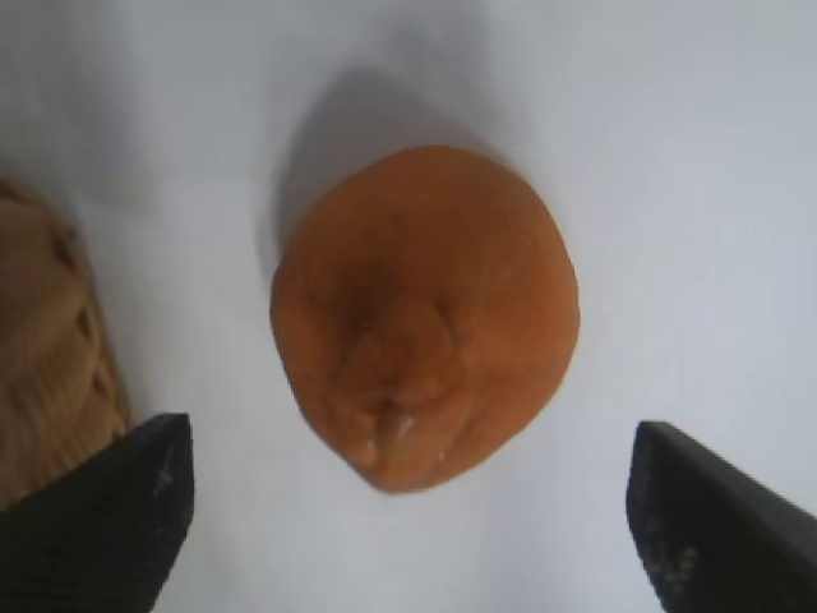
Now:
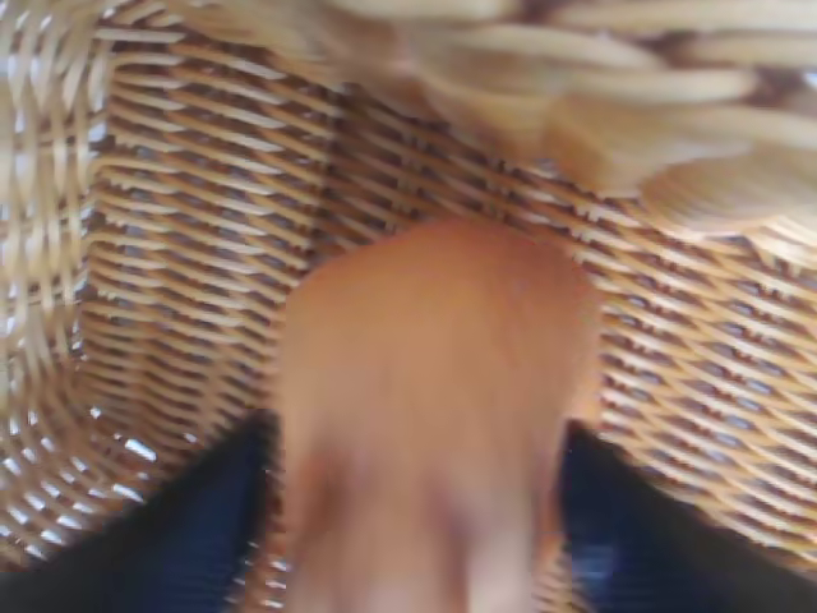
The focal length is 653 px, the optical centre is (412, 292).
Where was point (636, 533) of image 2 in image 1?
on the gripper
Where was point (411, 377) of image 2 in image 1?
out of view
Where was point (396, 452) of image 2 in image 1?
out of view
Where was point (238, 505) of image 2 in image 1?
on the gripper
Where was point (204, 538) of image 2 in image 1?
on the gripper
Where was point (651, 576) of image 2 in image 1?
on the gripper
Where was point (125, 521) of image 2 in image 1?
on the gripper
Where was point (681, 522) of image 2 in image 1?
on the gripper
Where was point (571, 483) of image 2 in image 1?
on the gripper
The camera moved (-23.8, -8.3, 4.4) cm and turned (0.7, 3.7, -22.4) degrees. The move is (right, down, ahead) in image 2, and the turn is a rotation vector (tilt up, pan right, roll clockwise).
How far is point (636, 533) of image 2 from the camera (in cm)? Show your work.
Same point in image 1: it moves with the camera, so can't triangulate
Depth ~ 8.9 cm
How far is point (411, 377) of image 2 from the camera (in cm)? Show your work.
Same point in image 1: out of view, so can't triangulate
Depth ~ 11.2 cm
